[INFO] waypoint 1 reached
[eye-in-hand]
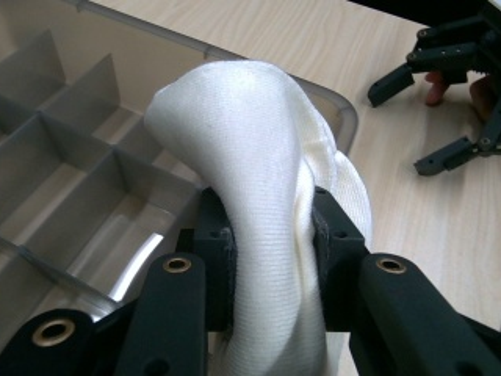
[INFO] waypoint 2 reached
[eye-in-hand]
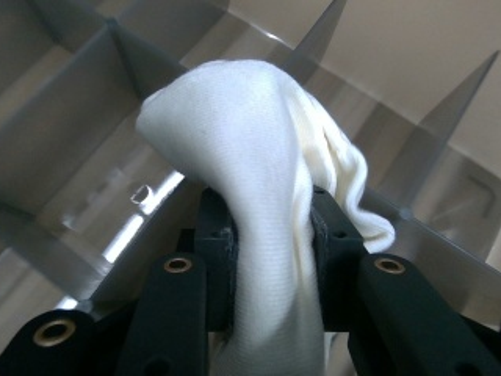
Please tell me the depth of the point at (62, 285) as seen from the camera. Approximately 0.078 metres.
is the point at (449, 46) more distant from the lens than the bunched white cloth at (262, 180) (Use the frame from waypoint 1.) Yes.
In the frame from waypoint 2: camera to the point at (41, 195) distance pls About 0.140 metres.
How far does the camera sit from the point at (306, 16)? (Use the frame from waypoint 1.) Looks like 0.397 metres.
